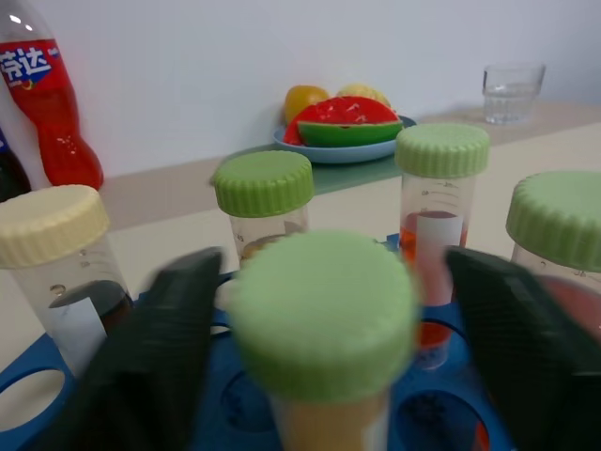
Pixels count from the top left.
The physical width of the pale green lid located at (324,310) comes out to 3.4 centimeters.
